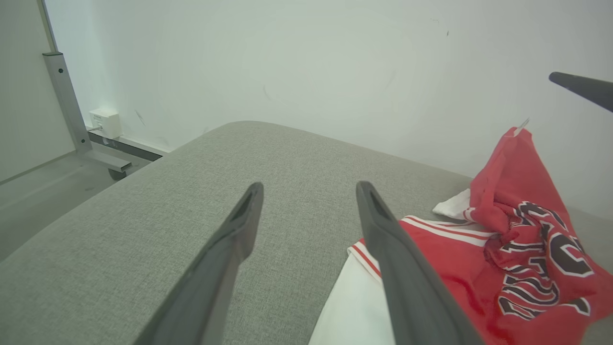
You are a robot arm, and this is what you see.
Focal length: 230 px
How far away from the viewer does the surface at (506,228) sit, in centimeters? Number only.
22.7
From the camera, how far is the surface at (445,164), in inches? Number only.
23.5
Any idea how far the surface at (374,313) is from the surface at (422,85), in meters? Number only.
0.525
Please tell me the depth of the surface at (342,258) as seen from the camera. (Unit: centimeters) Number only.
22.6
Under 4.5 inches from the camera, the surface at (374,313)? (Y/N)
N.
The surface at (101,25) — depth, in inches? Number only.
25.8
